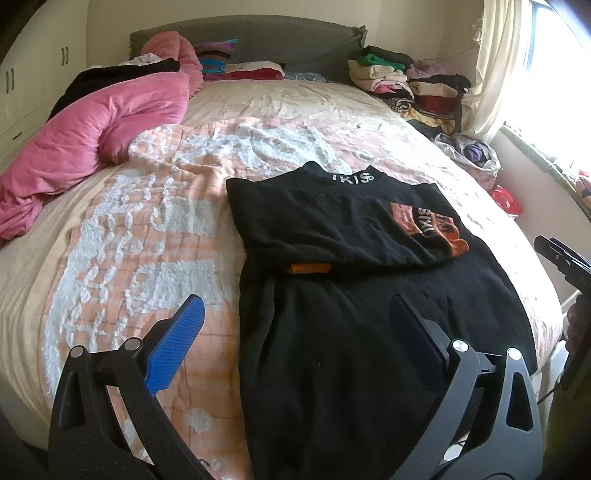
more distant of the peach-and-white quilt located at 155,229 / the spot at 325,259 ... the peach-and-white quilt located at 155,229
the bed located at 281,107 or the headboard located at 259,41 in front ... the bed
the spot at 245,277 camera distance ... 8.7 inches
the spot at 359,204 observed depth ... 12.6 inches
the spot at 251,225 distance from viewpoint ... 10.1 inches
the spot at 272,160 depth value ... 16.6 inches
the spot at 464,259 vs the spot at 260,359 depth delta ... 4.9 inches
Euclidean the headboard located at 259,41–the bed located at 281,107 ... 49.3 inches
